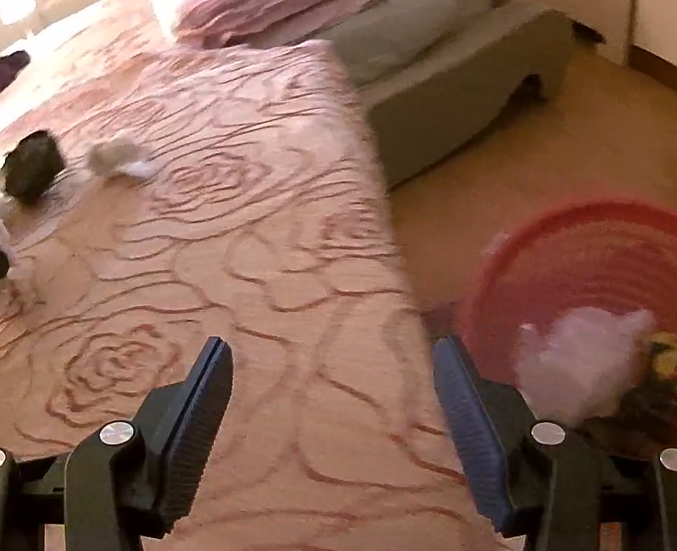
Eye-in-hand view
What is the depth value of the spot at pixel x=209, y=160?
About 293 millimeters.
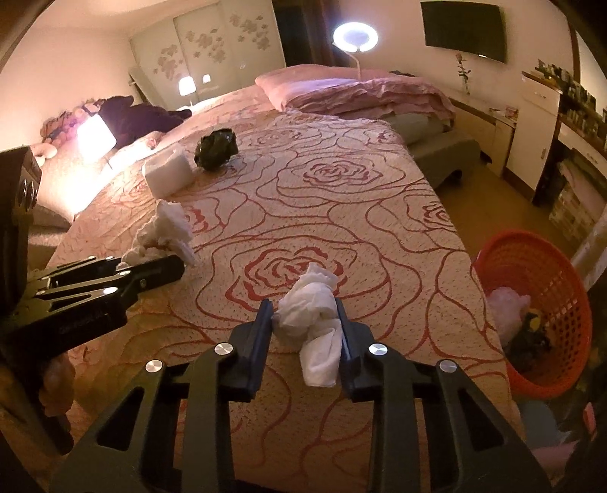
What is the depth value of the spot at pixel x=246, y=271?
About 170 millimeters.
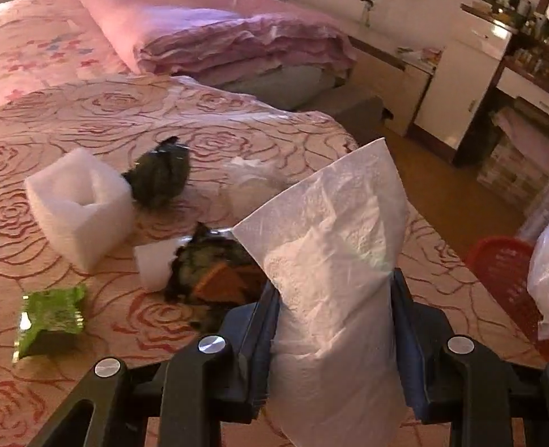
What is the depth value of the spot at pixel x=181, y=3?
About 960 millimeters.
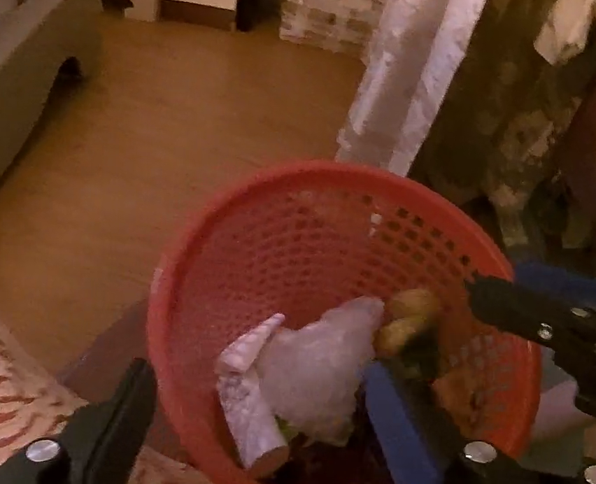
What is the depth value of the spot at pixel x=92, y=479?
About 62 millimeters.
